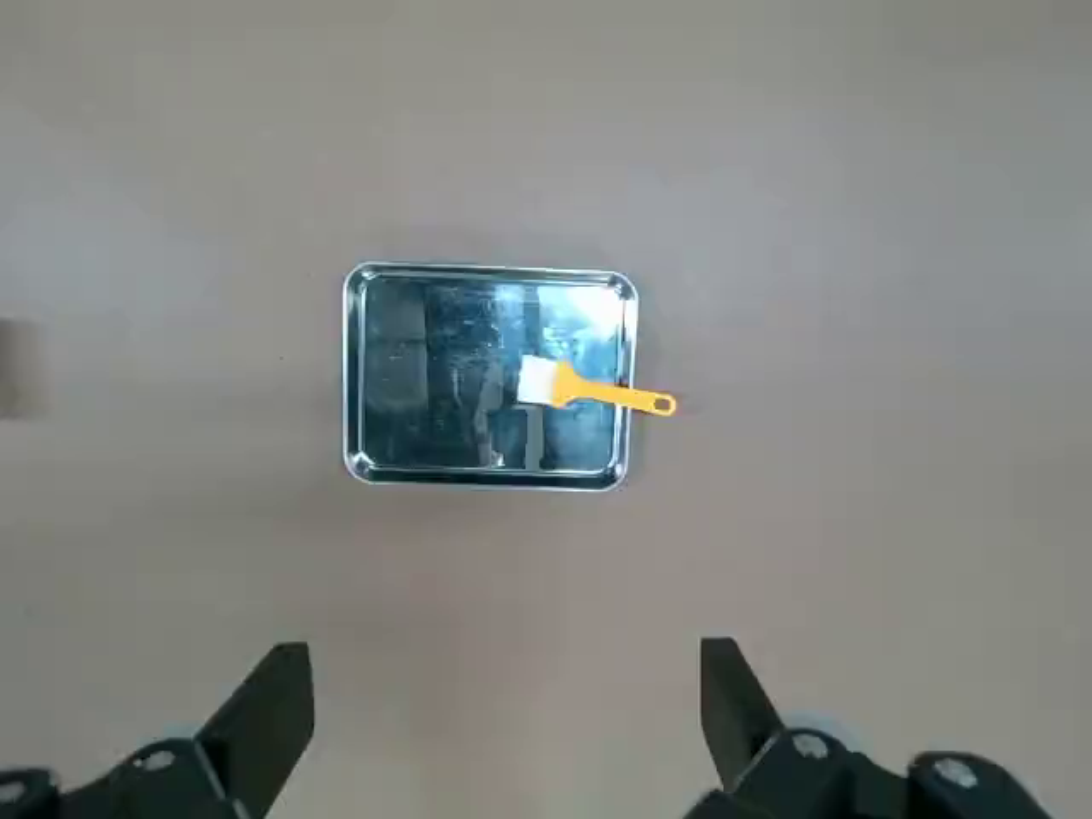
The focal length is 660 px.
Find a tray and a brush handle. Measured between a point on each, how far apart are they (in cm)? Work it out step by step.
Tray: pixel (437, 333), depth ≈ 61.6 cm
Brush handle: pixel (638, 400), depth ≈ 60.9 cm
Gap across the image ≈ 19.6 cm
Depth gap = 61.6 - 60.9 = 0.7 cm
Distance = √(gap across the image² + depth gap²) = √(19.6² + 0.7²) = 19.6 cm
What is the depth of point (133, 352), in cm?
61.4
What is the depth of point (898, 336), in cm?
62.2
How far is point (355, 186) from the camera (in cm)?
59.6
